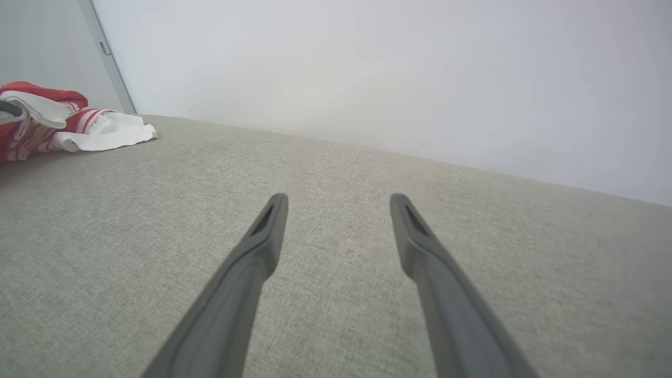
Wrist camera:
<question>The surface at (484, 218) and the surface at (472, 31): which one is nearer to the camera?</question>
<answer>The surface at (484, 218).</answer>
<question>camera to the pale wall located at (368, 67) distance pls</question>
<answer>Approximately 0.482 m.</answer>
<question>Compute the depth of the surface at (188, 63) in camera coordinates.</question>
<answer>Approximately 0.655 m.</answer>
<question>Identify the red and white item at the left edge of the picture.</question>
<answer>It is a crumpled piece of fabric with red and white stripes.</answer>
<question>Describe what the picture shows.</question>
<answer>Two dark gripper fingers reach over a mostly bare grey surface, with a crumpled red and white cloth at the left and a pale wall behind.</answer>
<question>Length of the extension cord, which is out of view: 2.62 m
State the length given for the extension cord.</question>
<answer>2.62 m</answer>
